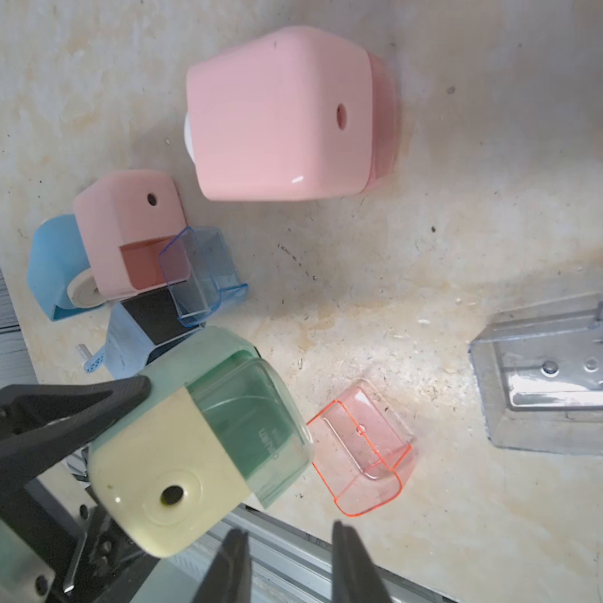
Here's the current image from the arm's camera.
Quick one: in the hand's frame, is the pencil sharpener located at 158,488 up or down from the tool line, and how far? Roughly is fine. down by 0.03m
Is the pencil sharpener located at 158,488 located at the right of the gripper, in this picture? no
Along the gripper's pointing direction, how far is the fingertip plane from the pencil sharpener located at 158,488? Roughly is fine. ~0.04m
